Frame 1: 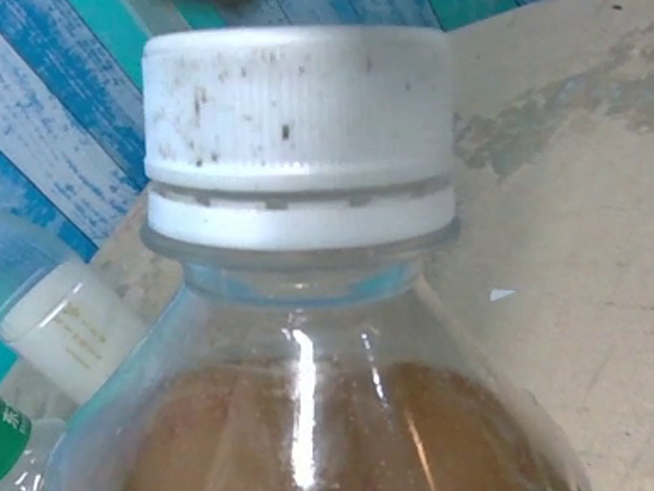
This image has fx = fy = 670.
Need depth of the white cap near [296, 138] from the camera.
5 centimetres, roughly.
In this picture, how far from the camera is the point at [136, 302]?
Roughly 57 centimetres from the viewpoint.
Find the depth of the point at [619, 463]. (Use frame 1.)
It's 26 centimetres away.
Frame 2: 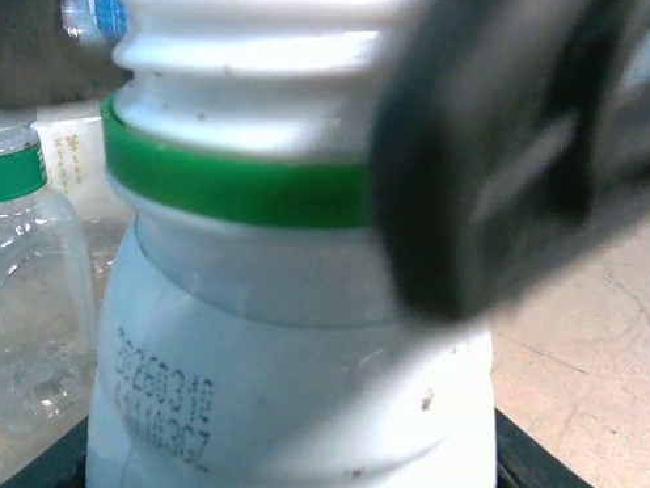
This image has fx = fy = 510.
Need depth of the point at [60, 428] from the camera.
Around 24 centimetres.
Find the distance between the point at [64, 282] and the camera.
Around 22 centimetres.
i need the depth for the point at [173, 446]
About 5 centimetres from the camera.
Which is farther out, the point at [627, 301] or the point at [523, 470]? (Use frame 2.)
The point at [627, 301] is the farther one.
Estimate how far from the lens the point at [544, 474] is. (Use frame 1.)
7 centimetres, roughly.
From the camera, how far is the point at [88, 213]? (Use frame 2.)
34 centimetres, roughly.
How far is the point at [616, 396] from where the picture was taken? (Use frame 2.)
Depth: 29 centimetres.
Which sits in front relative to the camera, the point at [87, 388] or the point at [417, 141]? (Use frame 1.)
The point at [417, 141] sits closer.
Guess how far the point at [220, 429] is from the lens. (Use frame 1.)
6 centimetres or so.
